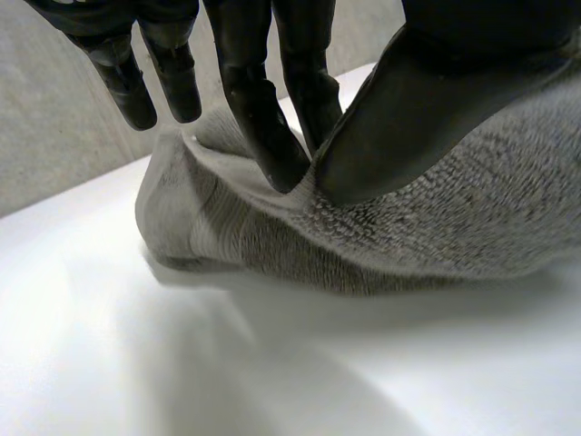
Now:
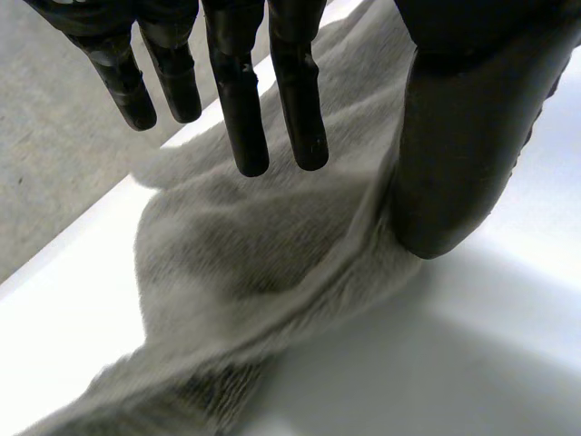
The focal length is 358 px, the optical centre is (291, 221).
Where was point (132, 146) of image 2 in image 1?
[103, 153]
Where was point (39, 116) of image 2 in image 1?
[7, 94]
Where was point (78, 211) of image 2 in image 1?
[17, 205]
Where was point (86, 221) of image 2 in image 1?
[24, 222]
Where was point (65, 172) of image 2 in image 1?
[17, 160]
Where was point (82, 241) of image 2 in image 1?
[11, 247]
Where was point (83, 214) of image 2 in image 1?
[21, 211]
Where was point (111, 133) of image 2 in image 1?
[83, 134]
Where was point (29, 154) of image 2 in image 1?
out of view
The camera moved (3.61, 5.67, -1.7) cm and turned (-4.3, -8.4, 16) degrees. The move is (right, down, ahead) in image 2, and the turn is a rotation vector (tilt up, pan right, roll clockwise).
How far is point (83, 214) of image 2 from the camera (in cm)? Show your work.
Match in image 1: (21, 211)
Lens distortion: small
With the camera's turn undone = (21, 211) rotated by (4.3, 8.4, -16) degrees = (99, 248)
Parallax in y = 248 - 214 = 34 px
Pixels from centre = 248 - 221 = 27 px
Depth = (focal length * move down - pixels from centre * move ahead) / parallax = (358 * 5.67 - 27 * (-1.7)) / 34 = (2029.86 - (-45.9)) / 34 = 2075.76 / 34 = 61.1 cm
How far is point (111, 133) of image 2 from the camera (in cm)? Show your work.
Match in image 1: (83, 134)
Lens distortion: small
With the camera's turn undone = (83, 134) rotated by (4.3, 8.4, -16) degrees = (127, 164)
Parallax in y = 164 - 133 = 31 px
Pixels from centre = 164 - 221 = -57 px
Depth = (focal length * move down - pixels from centre * move ahead) / parallax = (358 * 5.67 - (-57) * (-1.7)) / 31 = (2029.86 - 96.9) / 31 = 1932.96 / 31 = 62.4 cm
